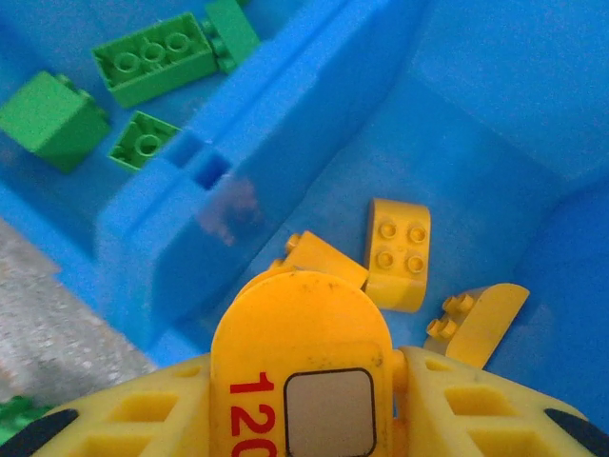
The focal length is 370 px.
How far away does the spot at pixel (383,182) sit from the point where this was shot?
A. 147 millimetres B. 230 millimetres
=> B
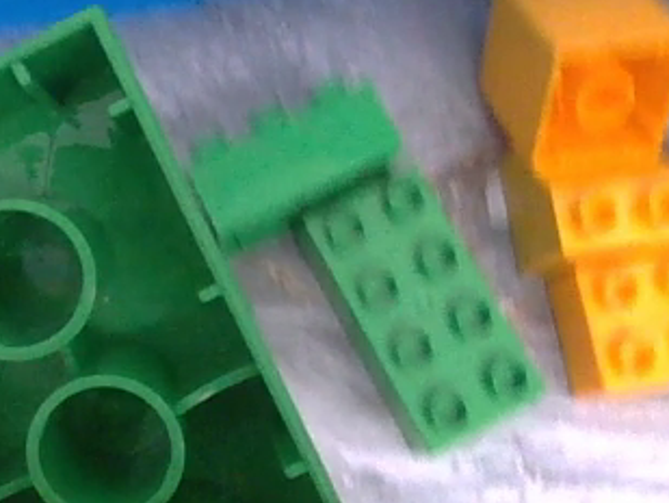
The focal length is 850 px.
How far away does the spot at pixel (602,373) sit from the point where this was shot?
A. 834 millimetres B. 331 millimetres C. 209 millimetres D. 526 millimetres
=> C
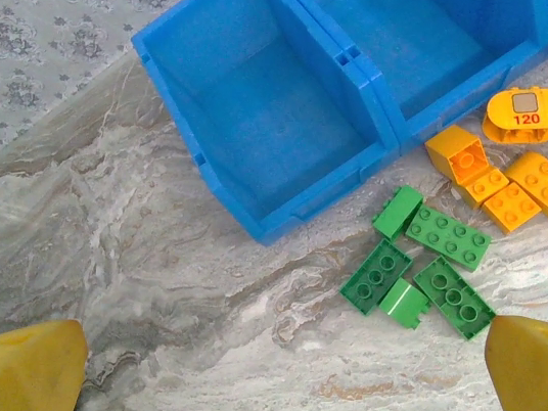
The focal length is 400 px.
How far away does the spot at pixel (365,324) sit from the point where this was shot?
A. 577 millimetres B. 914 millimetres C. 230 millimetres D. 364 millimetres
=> D
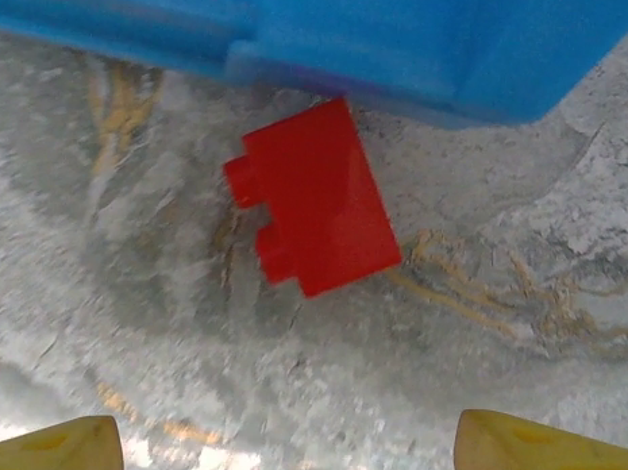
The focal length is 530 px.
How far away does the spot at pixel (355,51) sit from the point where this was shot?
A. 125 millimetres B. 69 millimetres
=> B
